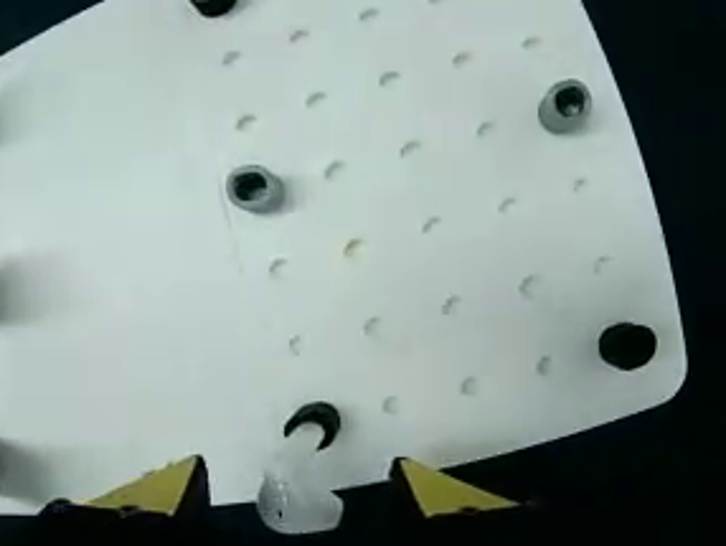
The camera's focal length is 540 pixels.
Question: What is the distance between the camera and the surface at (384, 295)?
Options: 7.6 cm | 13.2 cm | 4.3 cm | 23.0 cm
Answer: 13.2 cm

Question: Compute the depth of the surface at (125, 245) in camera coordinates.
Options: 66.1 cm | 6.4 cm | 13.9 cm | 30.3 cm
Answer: 13.9 cm

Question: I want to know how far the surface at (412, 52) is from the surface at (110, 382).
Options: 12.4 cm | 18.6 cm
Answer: 12.4 cm

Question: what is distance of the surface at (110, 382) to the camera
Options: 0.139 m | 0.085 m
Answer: 0.139 m

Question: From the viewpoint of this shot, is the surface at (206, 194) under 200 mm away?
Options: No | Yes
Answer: Yes

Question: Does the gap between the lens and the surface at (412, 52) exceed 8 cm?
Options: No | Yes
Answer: Yes

